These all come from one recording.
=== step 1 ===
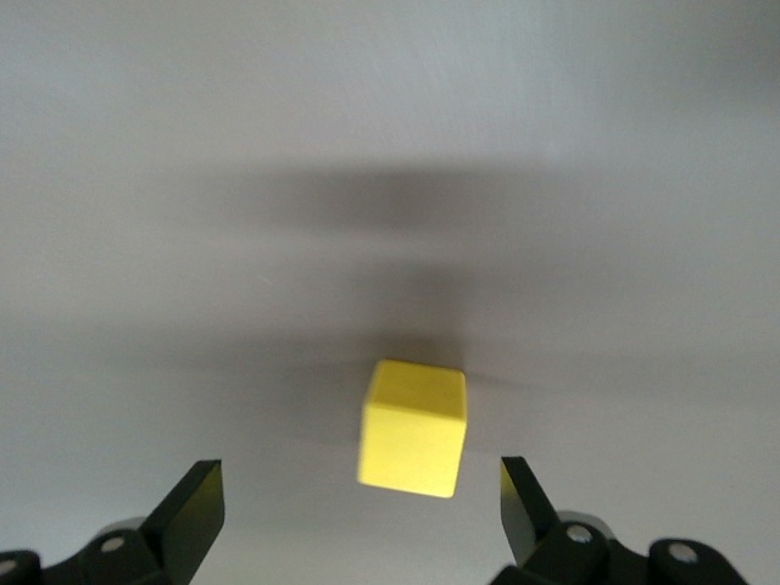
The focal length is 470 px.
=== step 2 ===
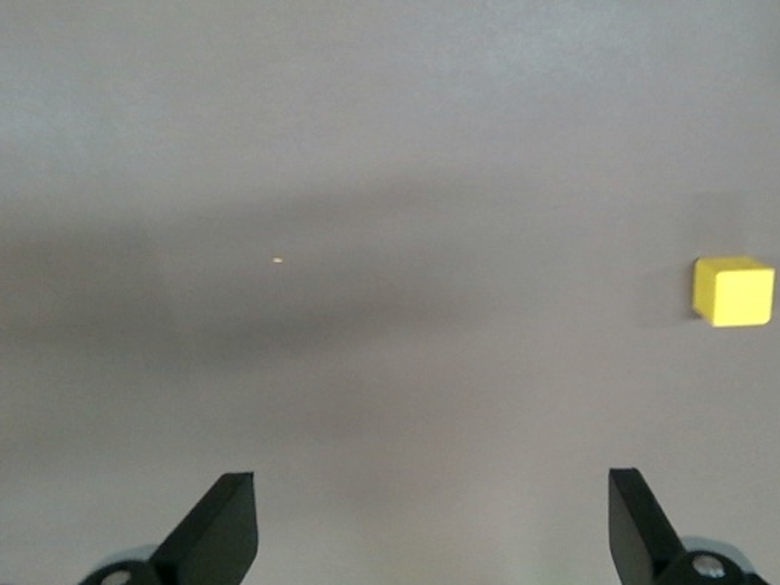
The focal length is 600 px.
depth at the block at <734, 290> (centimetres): 51.2
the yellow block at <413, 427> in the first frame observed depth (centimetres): 23.1
